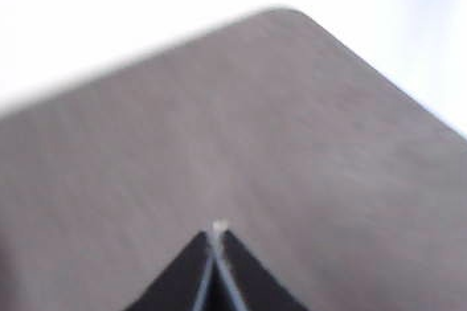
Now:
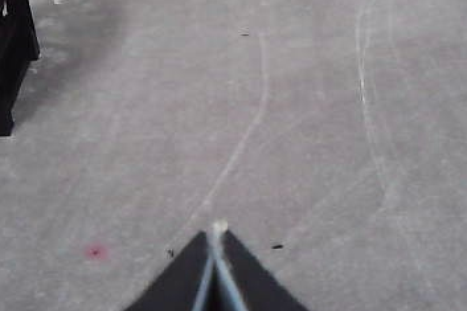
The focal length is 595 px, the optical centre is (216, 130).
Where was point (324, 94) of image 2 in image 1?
hidden
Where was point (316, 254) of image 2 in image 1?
out of view
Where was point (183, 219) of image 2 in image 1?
out of view
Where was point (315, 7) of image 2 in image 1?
[172, 177]
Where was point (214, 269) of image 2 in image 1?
on the gripper
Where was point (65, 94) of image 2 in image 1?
out of view
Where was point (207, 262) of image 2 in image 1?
on the gripper
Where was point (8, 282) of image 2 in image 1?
out of view
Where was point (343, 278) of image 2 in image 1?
out of view
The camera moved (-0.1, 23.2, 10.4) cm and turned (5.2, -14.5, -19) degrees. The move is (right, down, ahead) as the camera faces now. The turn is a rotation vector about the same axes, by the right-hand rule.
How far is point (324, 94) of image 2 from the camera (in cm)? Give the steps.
In image 1: hidden, so can't triangulate
Estimated depth ≈ 41.8 cm
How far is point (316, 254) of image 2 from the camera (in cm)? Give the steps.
In image 1: out of view, so can't triangulate
Estimated depth ≈ 29.1 cm
